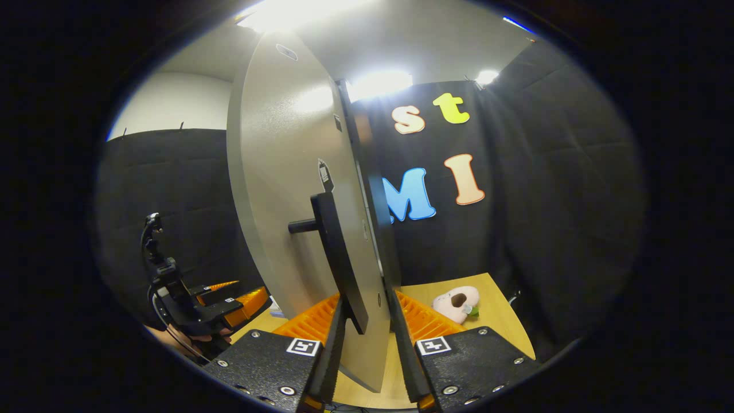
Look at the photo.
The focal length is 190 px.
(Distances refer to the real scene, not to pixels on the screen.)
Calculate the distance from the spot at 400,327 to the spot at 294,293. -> It's about 7.3cm.
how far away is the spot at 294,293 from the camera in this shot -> That's 10.5cm.
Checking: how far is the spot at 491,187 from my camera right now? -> 80.9cm from the camera.
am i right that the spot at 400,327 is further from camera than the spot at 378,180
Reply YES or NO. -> NO
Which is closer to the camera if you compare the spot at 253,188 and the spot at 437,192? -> It's the spot at 253,188.
